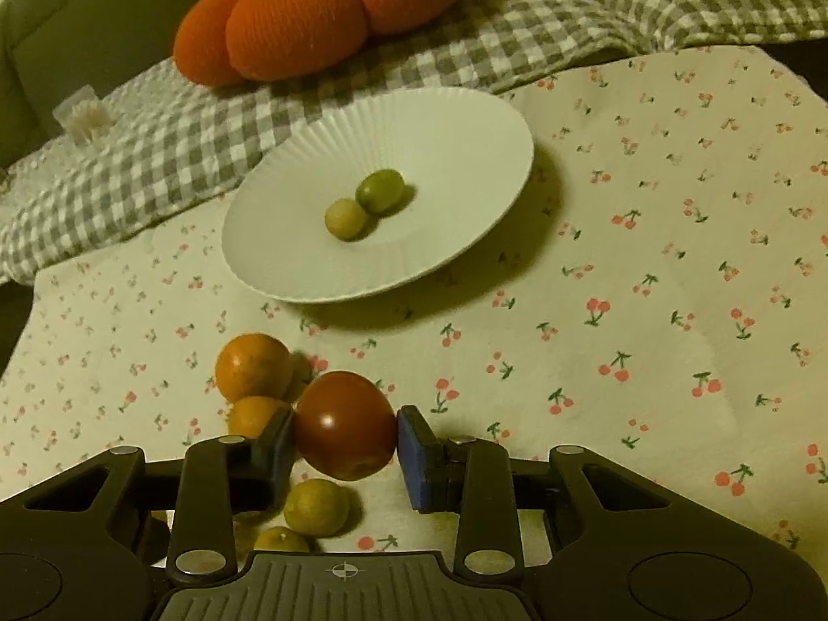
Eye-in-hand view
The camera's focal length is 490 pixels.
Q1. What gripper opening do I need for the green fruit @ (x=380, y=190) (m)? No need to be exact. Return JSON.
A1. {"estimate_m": 0.03}

